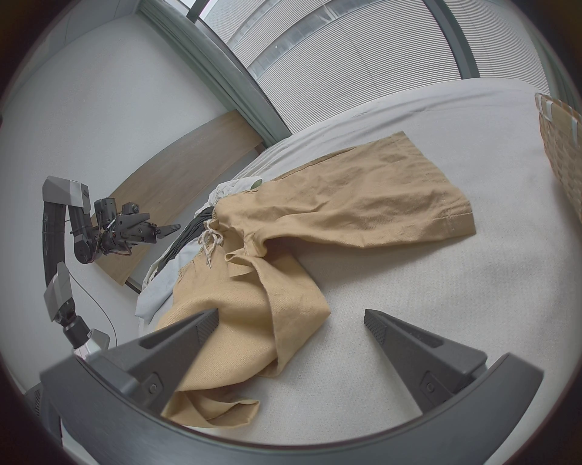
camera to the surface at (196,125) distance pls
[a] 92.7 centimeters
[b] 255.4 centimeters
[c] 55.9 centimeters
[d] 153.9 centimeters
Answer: a
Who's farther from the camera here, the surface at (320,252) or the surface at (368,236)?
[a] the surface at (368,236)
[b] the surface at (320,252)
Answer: b
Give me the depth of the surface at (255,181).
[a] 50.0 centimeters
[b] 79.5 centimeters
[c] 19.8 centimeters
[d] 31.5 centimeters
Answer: a
